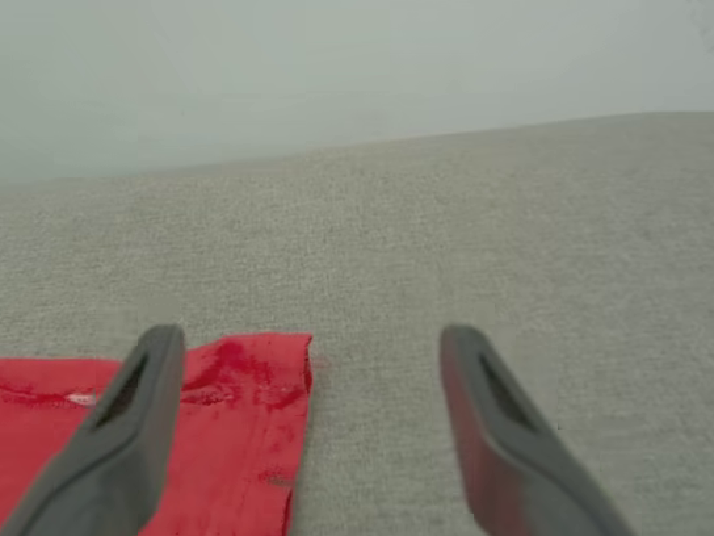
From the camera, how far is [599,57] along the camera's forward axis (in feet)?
1.84

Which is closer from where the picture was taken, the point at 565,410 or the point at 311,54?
the point at 565,410

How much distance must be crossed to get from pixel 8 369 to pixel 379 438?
13.9cm

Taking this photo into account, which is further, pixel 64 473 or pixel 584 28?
pixel 584 28

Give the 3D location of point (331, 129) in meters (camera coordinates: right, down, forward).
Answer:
(-0.024, -0.123, 0.577)

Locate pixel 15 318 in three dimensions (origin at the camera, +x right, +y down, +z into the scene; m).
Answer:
(-0.146, 0.021, 0.261)

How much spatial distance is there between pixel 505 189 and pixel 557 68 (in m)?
0.28

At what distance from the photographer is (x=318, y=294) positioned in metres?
0.26

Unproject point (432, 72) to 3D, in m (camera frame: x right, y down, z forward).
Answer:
(0.062, -0.164, 0.556)

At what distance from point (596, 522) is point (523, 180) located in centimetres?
27.9

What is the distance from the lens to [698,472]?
0.19m

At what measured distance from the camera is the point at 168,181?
37.6cm

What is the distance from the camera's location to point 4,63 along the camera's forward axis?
518mm

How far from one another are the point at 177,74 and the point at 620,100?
0.38m

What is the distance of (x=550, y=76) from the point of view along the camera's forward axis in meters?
0.57

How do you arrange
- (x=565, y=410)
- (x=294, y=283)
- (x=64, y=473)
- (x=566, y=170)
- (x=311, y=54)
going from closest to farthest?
(x=64, y=473), (x=565, y=410), (x=294, y=283), (x=566, y=170), (x=311, y=54)

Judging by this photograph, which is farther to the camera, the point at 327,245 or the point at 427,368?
the point at 327,245

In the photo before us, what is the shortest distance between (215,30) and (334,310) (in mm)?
354

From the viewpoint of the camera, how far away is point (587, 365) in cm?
22.6

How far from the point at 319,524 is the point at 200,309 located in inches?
4.37

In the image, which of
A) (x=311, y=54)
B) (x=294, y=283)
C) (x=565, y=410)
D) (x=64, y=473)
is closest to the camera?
(x=64, y=473)

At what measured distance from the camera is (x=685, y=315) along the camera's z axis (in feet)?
0.80

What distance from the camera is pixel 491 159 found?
0.36 metres
